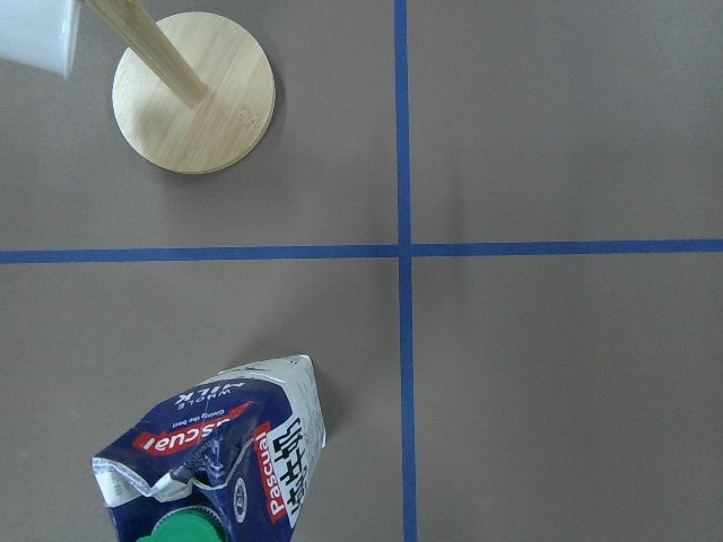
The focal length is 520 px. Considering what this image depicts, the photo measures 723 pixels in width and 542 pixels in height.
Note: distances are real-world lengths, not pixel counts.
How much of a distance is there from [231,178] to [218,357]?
0.463 feet

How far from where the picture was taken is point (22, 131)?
0.422 metres

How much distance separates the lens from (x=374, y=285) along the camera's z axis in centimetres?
41.0

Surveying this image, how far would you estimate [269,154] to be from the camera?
0.416m

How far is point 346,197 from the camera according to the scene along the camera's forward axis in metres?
0.413

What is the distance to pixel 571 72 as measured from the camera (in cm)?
41.1

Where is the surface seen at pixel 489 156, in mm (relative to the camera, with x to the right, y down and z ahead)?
(100, -92, 411)

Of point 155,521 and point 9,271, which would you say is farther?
point 9,271

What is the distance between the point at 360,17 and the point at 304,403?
302 mm

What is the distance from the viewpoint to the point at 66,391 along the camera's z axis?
412 mm

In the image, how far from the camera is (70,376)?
412 mm

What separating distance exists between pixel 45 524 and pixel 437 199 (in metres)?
0.399

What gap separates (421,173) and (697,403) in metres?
0.276

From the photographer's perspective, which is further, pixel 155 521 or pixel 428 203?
pixel 428 203

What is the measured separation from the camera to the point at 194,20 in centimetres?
40.9

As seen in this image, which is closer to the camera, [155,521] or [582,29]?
[155,521]

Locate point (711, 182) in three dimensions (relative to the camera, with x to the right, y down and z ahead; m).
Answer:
(0.271, -0.071, 0.405)

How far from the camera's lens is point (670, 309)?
40.3 centimetres

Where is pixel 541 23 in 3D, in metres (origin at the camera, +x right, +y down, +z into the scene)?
(0.142, -0.198, 0.414)

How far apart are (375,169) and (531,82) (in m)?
0.140

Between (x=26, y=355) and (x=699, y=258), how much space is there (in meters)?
0.532
